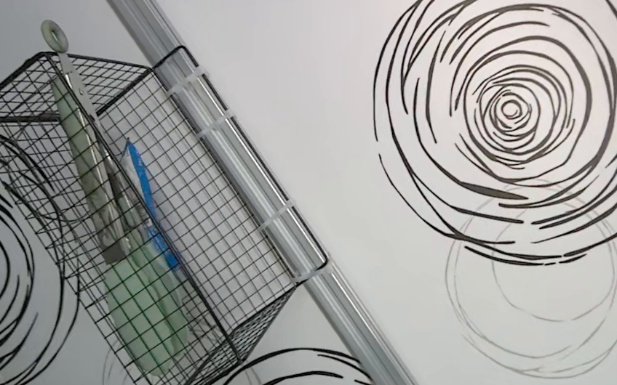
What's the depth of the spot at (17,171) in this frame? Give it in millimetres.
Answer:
647 millimetres or so.
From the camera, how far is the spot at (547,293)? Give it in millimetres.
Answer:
It's roughly 497 millimetres from the lens.
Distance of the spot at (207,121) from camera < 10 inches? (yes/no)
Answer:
No
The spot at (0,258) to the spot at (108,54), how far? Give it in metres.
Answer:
My estimate is 0.269 metres.
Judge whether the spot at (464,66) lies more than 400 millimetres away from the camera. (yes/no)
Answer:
Yes
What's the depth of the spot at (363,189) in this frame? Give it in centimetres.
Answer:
Its depth is about 53.4 centimetres.
